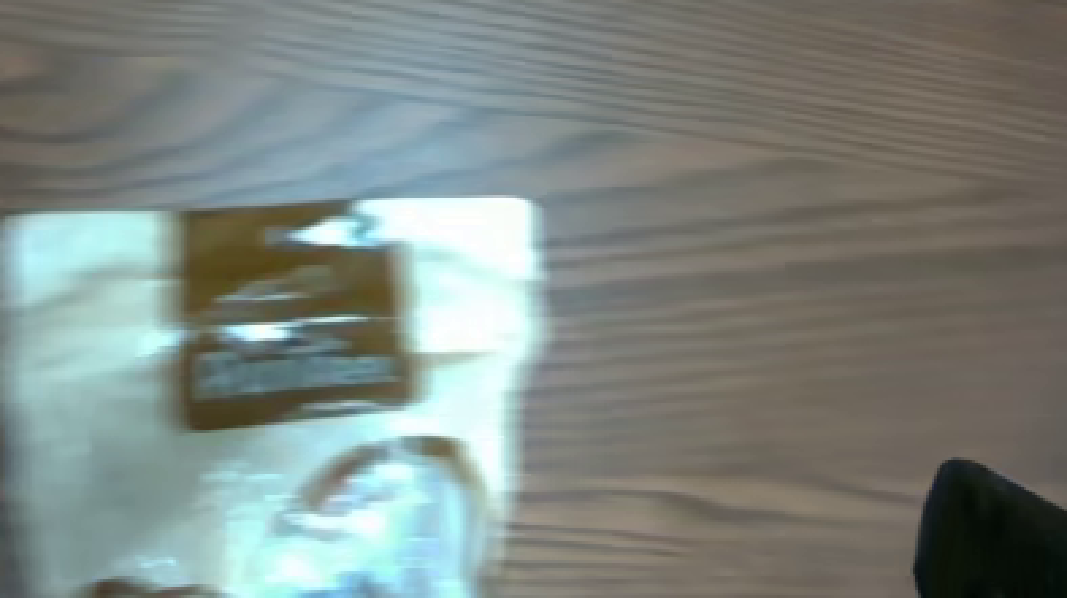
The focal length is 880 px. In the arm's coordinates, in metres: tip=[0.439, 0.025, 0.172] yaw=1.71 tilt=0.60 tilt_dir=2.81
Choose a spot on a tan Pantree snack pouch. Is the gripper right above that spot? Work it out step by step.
Tan Pantree snack pouch: at (261, 363)
Going straight down, the gripper lands at: (270, 356)
Offset right in the image ≈ -0.002 m
Offset up in the image ≈ -0.002 m
Image right, in the arm's axes = (cos(yaw), sin(yaw)) = (cos(1.71), sin(1.71)) = (-0.139, 0.990)
Image up, in the arm's axes = (-sin(yaw), cos(yaw)) = (-0.990, -0.139)
Move = offset right × image right + offset up × image up = -0.002 × (-0.139, 0.990) + (-0.002) × (-0.990, -0.139) = (0.002, -0.002) m
Goal = tip + move = (0.439, 0.025) + (0.002, -0.002) = (0.441, 0.023) m
Length of the move = √(0.002² + (-0.002)²) = 0.003 m
Lined up (within 0.02 m)? 0.003 < 0.02, so yes
